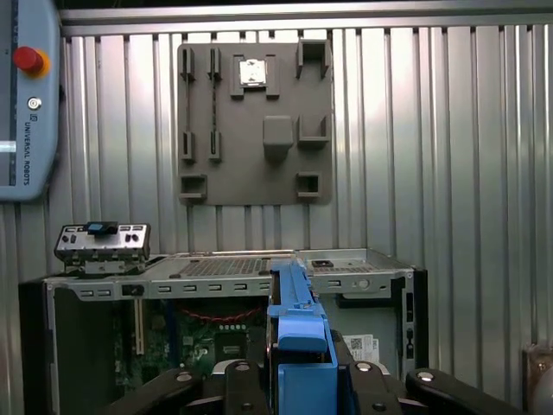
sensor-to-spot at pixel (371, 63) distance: 471 mm
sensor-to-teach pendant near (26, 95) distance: 429 mm
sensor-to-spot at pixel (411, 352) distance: 305 mm
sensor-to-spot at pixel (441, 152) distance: 473 mm
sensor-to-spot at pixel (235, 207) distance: 469 mm
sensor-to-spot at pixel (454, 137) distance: 473 mm
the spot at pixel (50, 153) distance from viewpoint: 434 mm
